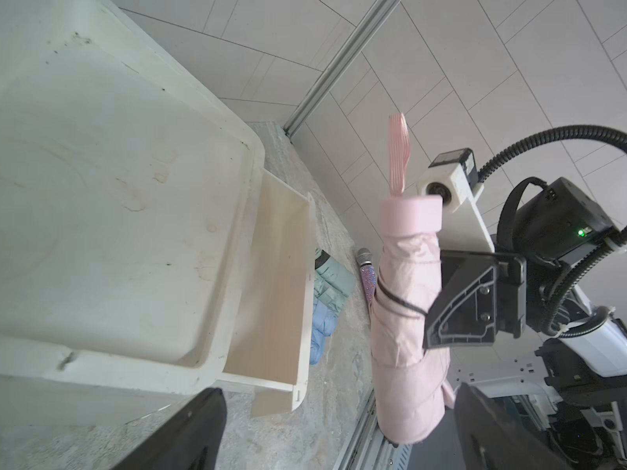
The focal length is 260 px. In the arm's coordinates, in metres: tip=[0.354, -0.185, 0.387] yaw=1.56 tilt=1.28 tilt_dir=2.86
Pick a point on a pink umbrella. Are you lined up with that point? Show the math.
Pink umbrella: pixel (403, 349)
Where the gripper would land if it went straight down: (202, 437)
Gap right in the image ≈ 0.073 m
Gap up in the image ≈ 0.039 m
Image right, in the arm's axes = (cos(yaw), sin(yaw)) = (cos(1.56), sin(1.56)) = (0.011, 1.000)
Image up, in the arm's axes = (-sin(yaw), cos(yaw)) = (-1.000, 0.011)
Move = gap right × image right + gap up × image up = 0.073 × (0.011, 1.000) + 0.039 × (-1.000, 0.011) = (-0.038, 0.073) m
Goal = tip + move = (0.354, -0.185) + (-0.038, 0.073) = (0.316, -0.112) m
Distance to move = √((-0.038)² + 0.073²) = 0.082 m
Lined up (within 0.02 m)? 0.082 ≥ 0.02, so no
